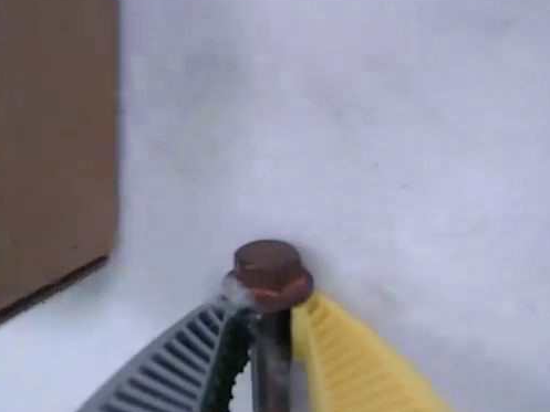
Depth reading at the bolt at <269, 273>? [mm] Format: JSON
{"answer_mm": 107}

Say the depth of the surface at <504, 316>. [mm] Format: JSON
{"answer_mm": 110}

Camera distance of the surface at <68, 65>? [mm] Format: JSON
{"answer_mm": 105}

